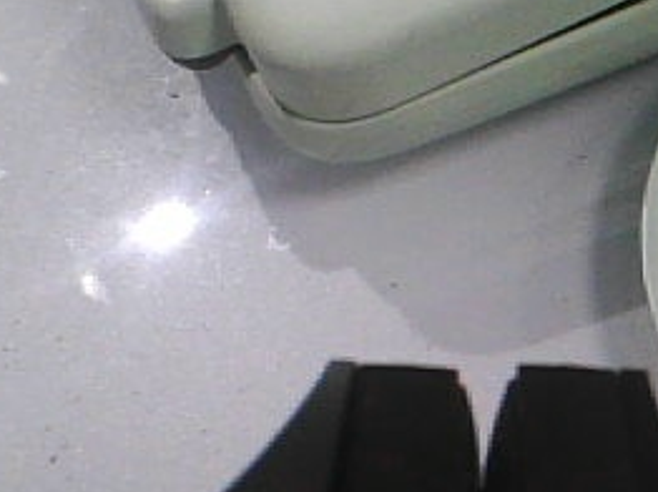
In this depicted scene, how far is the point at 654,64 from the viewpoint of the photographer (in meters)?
0.400

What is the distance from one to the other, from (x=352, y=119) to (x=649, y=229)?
9.3 centimetres

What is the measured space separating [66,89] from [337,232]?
111 mm

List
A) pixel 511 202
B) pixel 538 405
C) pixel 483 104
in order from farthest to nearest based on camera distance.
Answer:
pixel 511 202
pixel 483 104
pixel 538 405

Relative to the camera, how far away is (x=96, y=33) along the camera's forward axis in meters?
0.442

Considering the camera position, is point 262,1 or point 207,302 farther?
point 207,302

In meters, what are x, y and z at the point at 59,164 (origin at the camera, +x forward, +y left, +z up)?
(0.421, 0.088, 0.027)

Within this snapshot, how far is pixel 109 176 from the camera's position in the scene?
1.365 ft

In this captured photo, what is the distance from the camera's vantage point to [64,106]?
16.96 inches

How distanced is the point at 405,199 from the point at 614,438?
0.970ft

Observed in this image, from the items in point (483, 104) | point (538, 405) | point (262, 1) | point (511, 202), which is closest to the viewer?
point (538, 405)

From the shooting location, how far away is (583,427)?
0.103m

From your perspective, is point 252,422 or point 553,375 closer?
point 553,375

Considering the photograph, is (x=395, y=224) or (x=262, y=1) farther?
(x=395, y=224)

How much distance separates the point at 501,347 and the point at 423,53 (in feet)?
0.323

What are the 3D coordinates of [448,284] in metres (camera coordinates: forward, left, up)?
(0.381, -0.037, -0.012)

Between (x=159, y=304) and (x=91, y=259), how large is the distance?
2.8 cm

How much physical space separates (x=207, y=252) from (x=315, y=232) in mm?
34

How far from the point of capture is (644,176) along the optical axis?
385 mm

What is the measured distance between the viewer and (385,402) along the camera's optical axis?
0.359 ft

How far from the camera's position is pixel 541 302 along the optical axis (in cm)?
37.3

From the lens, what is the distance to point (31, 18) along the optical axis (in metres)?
0.448

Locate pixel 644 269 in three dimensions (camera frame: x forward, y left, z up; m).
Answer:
(0.345, -0.090, -0.007)
